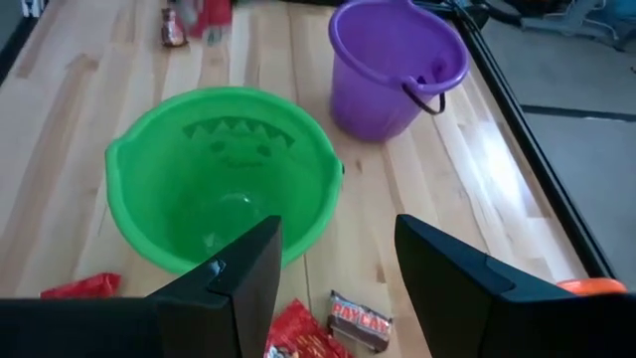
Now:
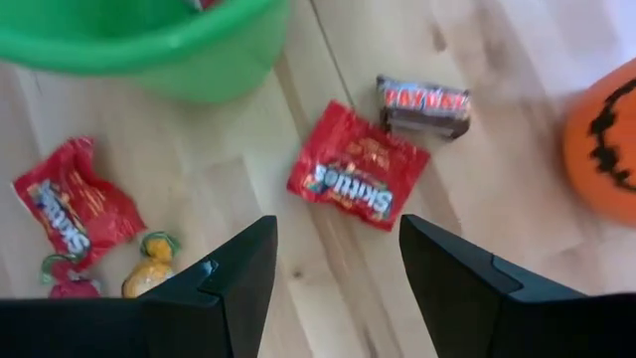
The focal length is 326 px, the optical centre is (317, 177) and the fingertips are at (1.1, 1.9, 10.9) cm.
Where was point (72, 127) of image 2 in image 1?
[107, 264]
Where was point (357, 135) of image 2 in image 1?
[306, 331]
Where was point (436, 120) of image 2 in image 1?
[365, 335]
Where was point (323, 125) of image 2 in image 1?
[283, 317]
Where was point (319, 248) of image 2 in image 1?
out of view
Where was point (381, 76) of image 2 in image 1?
[333, 291]
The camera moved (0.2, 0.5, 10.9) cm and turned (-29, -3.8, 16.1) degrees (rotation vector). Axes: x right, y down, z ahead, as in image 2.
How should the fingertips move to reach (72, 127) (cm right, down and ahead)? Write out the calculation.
In image 1: (107, 264)
Lens distortion: small
Without the rotation = (107, 264) rotated by (29, 3.8, -16.1) degrees = (152, 146)
Disparity in x = 152 − 72 = 80 px
Pixels from centre = 152 − 317 = -165 px
Depth = (focal length × move right − pixels from centre × move ahead) / disparity = (326 × 0.2 − (-165) × 10.9) / 80 = (65.2 − (-1798.5)) / 80 = 1863.7 / 80 = 23.3 cm
Right of the camera ≈ -17.8 cm
Down from the camera ≈ -3.6 cm
Offset = (right, down, depth) − fingertips = (-17.8, -3.6, 23.3) − (1.1, 1.9, 10.9) = (-18.9, -5.5, 12.4) cm
Is that point where the fingertips would close? no
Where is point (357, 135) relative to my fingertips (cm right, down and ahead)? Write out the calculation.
In image 1: (306, 331)
Lens distortion: small, but the parallax is too slight for a reliable depth
Depth ≈ 23.4 cm
Right of the camera = (x − centre x) × depth / focal length = (357 − 317) × 23.4 / 326 = 2.9 cm
Down from the camera = (y − centre y) × depth / focal length = (135 − 177) × 23.4 / 326 = -3.0 cm
Offset = (right, down, depth) − fingertips = (2.9, -3.0, 23.4) − (1.1, 1.9, 10.9) = (1.8, -4.9, 12.5) cm
Is that point where the fingertips would close? no
